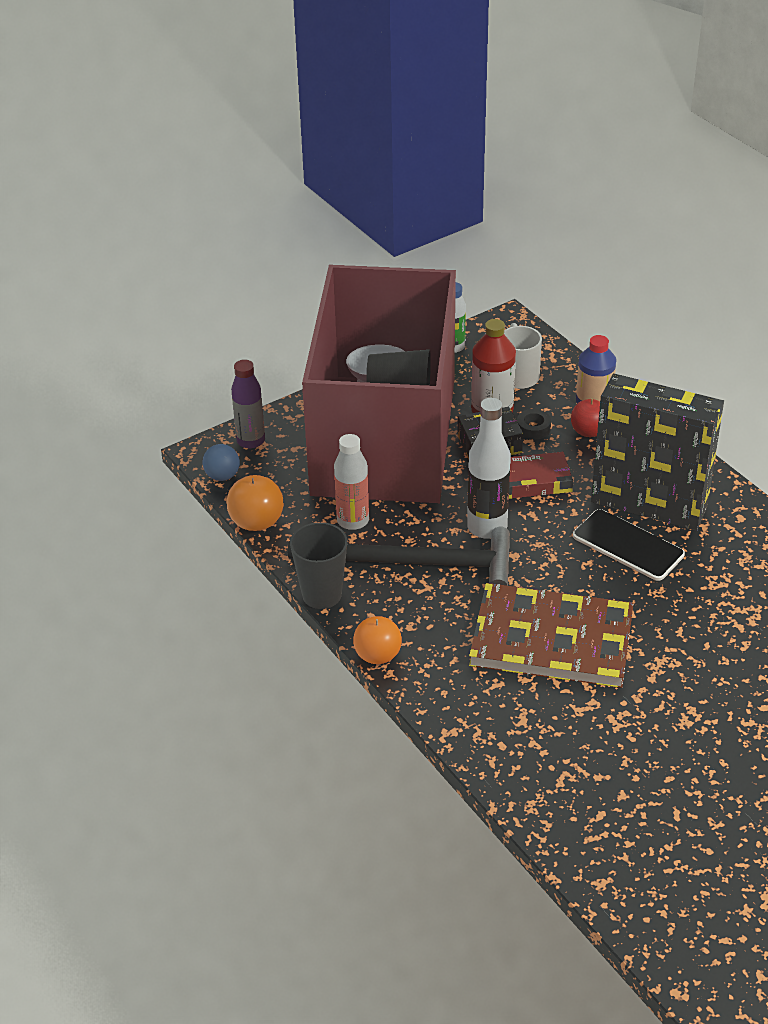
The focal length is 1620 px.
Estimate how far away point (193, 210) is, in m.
4.270
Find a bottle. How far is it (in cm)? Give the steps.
Position in the image: (493, 367)
Opposite edges: (472, 365), (514, 366)
Apparent size = √((514 - 472)² + (366 - 365)²) = 42 px
Physical size ≈ 6.6 cm
Distance from the camera = focal length × physical size / apparent size = 1620 × 6.6 / 42 = 254.6 cm
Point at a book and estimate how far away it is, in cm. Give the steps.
Position in the image: (552, 635)
Opposite edges: (477, 623), (627, 645)
Apparent size = √((627 - 477)² + (645 - 623)²) = 152 px
Physical size ≈ 20.8 cm
Distance from the camera = focal length × physical size / apparent size = 1620 × 20.8 / 152 = 221.7 cm
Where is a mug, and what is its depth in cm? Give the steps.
Position in the image: (525, 354)
Opposite edges: (521, 326), (532, 385)
Apparent size = √((532 - 521)² + (385 - 326)²) = 60 px
Physical size ≈ 9.9 cm
Distance from the camera = focal length × physical size / apparent size = 1620 × 9.9 / 60 = 267.3 cm
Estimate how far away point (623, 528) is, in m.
2.404
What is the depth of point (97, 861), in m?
2.766
